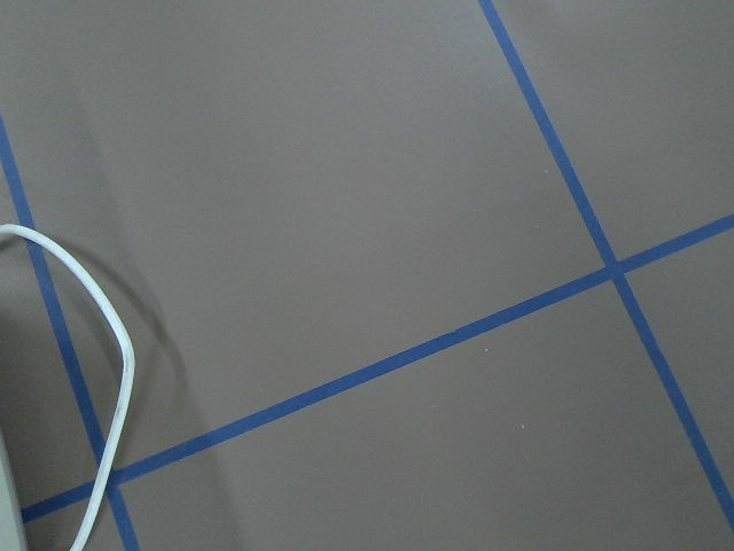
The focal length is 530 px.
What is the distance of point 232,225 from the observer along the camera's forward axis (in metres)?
0.407

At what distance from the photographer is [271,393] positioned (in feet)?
1.276

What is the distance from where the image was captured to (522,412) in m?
0.389

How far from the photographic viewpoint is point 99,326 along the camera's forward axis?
1.293ft

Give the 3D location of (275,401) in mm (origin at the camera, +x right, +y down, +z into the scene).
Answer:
(-66, 90, 388)

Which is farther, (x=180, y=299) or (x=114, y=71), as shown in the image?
(x=114, y=71)

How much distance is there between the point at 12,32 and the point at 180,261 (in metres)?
0.238

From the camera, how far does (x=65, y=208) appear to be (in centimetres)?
40.7

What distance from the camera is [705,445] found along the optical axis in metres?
0.387

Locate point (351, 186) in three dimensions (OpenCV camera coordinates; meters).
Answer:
(-0.012, -0.071, 0.412)

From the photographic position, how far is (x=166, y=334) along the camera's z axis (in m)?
0.394

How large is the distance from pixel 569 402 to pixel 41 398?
1.262 feet

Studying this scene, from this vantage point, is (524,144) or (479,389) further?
(524,144)

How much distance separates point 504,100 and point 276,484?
1.114 ft

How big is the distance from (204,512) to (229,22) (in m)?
0.377

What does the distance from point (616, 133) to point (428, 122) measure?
0.149 meters

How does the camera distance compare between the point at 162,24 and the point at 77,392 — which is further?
the point at 162,24

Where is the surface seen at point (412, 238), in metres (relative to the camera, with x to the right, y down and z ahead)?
(0.035, -0.030, 0.407)

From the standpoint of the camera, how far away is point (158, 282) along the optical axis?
0.400m

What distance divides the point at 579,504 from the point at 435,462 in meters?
0.107

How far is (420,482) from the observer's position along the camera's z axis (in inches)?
15.01
